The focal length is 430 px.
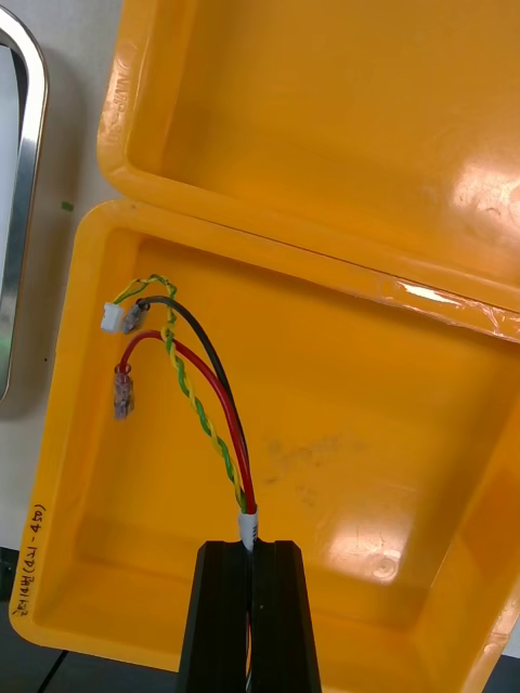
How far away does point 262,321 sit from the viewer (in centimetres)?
30.7

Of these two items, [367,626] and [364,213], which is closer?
[364,213]

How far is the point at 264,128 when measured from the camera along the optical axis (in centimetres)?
27.5

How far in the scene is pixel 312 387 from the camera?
31.9cm

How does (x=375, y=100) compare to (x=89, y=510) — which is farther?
(x=89, y=510)

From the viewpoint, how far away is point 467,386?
320 mm

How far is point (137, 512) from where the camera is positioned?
1.124ft

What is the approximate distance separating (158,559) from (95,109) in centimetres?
34.0

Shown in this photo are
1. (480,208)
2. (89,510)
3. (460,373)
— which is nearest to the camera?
(480,208)

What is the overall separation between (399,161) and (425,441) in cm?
20.5

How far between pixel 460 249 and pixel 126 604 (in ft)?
1.185

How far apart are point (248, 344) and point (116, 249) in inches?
4.45

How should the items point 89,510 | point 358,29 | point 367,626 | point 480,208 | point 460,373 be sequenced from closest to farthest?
1. point 358,29
2. point 480,208
3. point 460,373
4. point 89,510
5. point 367,626

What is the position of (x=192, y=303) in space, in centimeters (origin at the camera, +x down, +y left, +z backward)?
(-3.0, 4.1, -30.3)

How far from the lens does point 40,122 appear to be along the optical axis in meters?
0.251

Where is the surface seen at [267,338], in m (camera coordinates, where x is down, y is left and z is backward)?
(-0.006, -0.012, -0.310)

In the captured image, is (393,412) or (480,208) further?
(393,412)

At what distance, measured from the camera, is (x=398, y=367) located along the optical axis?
31.6cm

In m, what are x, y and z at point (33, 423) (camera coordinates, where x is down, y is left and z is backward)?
(0.060, 0.167, -0.327)

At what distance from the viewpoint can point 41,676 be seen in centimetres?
42.0

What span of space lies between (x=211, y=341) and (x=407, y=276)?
14.1 centimetres

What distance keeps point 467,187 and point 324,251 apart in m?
0.130

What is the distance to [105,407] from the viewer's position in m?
0.318
